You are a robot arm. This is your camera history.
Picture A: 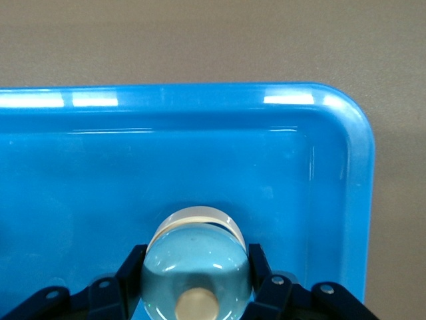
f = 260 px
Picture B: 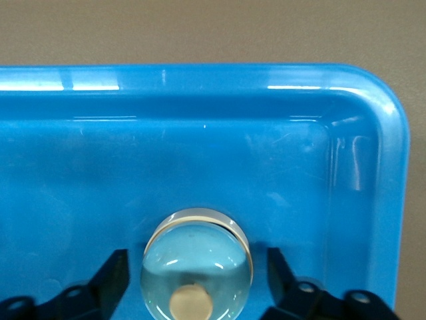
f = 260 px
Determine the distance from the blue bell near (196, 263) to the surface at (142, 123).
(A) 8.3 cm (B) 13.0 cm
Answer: A
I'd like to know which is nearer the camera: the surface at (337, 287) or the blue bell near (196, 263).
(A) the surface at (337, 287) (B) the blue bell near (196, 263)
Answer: B
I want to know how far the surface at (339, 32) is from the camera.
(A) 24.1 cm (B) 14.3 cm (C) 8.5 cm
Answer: B
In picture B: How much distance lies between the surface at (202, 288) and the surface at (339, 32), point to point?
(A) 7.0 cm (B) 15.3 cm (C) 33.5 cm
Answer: B
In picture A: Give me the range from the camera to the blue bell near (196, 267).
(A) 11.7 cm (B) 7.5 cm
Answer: A
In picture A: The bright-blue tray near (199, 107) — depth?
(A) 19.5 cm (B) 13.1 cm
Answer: B
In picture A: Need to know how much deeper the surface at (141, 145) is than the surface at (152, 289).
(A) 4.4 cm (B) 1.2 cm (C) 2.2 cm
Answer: A
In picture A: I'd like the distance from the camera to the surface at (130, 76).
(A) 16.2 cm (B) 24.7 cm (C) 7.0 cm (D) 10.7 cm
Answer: A
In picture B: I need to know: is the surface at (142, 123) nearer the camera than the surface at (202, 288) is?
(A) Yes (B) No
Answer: B
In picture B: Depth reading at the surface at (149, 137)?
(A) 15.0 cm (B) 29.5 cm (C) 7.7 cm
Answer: A
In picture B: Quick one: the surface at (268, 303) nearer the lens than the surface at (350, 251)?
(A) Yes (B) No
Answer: B
